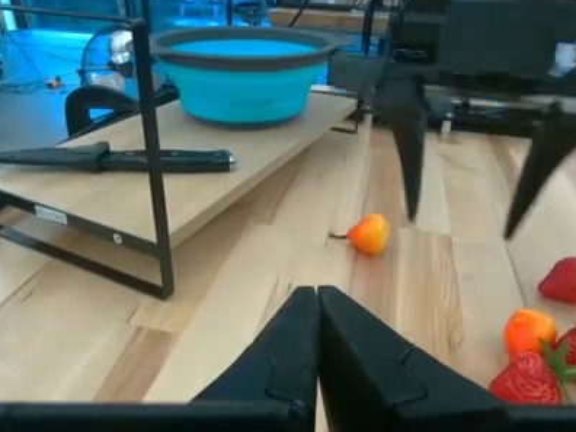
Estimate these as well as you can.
Prompt: Is the fruit located at <572, 282> closer to the image's right edge than to its left edge?
Response: yes

Prompt: When the gripper slides sideways to push the fruit located at <572, 282>, which side of the gripper leads, right or left, from the camera's view?
Response: right

